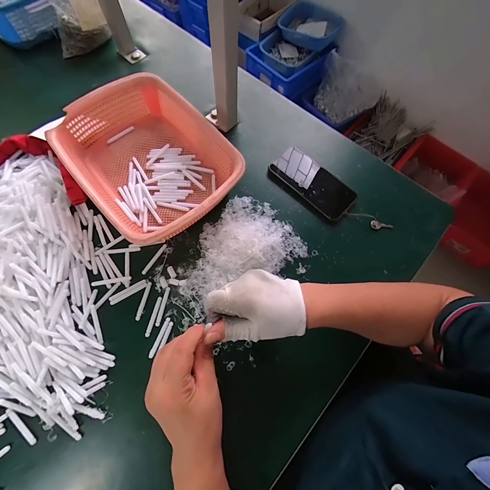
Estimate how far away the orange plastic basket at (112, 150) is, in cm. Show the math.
Edges: (80, 97), (201, 218)
Real span parallel to the image plane ~ 29.5 cm
Span in pixels = sqrt((201 - 80)**2 + (218 - 97)**2) = 171 px
Focal length ~ 240 px
Distance from the camera = focal length * real span / span in pixels = 240 * 29.5 / 171 = 41.4 cm
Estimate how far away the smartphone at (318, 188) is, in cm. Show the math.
Edges: (278, 156), (348, 210)
Real span parallel to the image plane ~ 16.4 cm
Span in pixels = sqrt((348 - 278)**2 + (210 - 156)**2) = 88 px
Distance from the camera = focal length * real span / span in pixels = 240 * 16.4 / 88 = 44.7 cm
